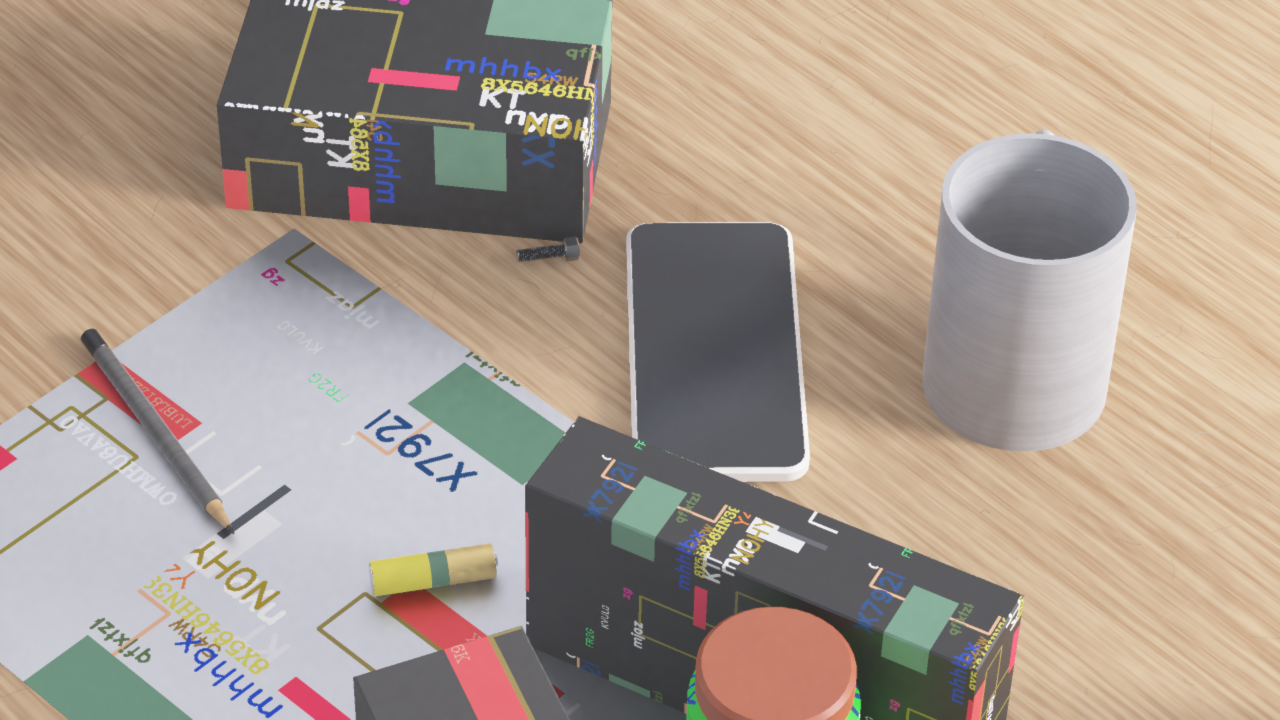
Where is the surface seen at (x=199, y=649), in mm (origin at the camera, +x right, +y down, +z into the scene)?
(-174, 115, 1378)

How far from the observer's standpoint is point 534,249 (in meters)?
1.53

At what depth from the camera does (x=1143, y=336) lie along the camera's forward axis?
1.51m

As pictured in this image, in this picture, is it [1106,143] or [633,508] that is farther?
[1106,143]

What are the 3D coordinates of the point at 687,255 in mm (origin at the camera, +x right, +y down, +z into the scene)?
(21, -46, 1530)

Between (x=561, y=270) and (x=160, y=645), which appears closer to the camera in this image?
(x=160, y=645)

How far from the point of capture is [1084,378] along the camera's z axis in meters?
1.44

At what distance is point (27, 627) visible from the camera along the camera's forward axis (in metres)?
1.39

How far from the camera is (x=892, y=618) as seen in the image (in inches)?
50.04

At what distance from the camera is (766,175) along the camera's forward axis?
1581mm

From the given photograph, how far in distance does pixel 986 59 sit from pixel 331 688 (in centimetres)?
48.0

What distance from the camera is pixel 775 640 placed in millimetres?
1262

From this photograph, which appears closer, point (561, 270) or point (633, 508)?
point (633, 508)

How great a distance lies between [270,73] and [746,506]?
349mm

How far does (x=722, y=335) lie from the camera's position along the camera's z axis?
58.88 inches

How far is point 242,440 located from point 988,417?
1.024ft

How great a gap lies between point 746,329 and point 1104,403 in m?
0.16

